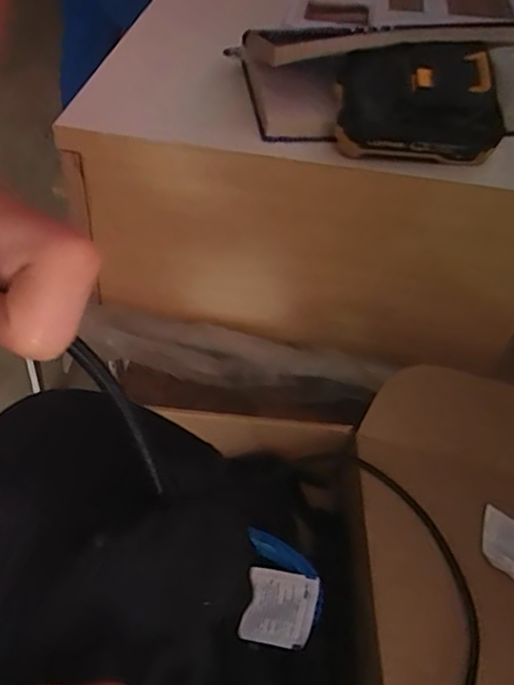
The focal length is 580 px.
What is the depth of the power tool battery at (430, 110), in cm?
41.7
